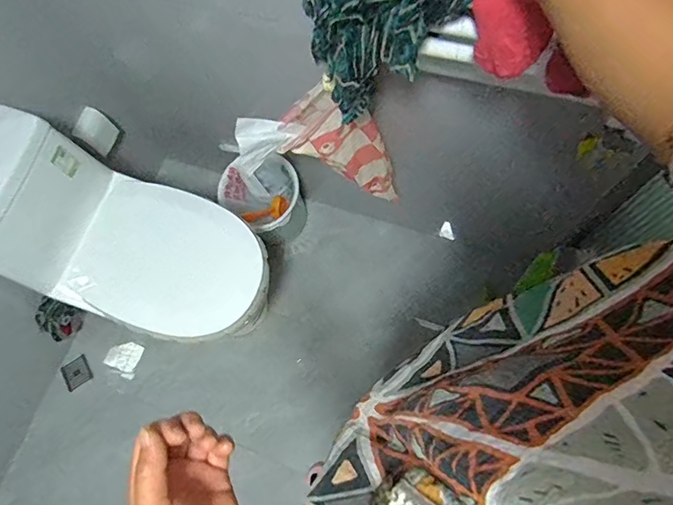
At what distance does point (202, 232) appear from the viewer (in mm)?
1107

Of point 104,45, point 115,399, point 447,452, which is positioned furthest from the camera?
point 115,399

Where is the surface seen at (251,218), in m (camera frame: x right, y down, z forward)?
(-0.264, -0.105, 1.467)

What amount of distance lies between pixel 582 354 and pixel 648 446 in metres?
0.080

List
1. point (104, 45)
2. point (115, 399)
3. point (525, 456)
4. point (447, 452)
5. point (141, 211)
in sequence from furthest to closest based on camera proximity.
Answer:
1. point (115, 399)
2. point (104, 45)
3. point (141, 211)
4. point (447, 452)
5. point (525, 456)

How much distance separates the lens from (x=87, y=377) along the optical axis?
5.027 feet

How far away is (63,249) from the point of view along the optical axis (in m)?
1.148

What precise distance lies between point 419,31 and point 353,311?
3.456 feet

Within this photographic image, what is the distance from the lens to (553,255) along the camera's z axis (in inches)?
40.06

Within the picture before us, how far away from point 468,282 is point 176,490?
1150mm

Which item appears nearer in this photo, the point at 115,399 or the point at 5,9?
the point at 5,9

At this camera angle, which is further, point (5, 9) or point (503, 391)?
point (5, 9)

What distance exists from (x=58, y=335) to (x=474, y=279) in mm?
1277

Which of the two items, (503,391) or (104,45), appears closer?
(503,391)

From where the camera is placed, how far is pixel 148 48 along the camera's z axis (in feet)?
4.647

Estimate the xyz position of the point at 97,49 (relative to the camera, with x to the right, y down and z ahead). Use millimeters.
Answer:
(-689, -585, 1330)

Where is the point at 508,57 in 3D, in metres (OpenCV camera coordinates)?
(0.180, -0.207, 0.528)

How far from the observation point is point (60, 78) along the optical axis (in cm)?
130.2

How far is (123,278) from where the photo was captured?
1.074 meters

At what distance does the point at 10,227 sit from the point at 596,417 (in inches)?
46.18

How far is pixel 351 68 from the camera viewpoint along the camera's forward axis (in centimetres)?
60.7

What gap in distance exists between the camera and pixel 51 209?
1096 millimetres

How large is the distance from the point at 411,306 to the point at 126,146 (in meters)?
1.046
